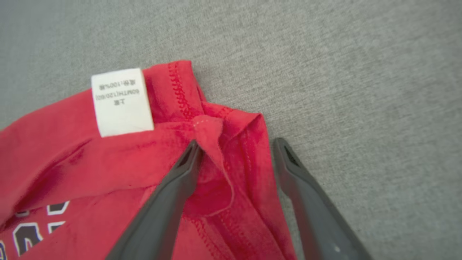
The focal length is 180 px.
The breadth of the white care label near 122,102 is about 1.1 inches.
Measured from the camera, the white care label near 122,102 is 3.7 inches away.
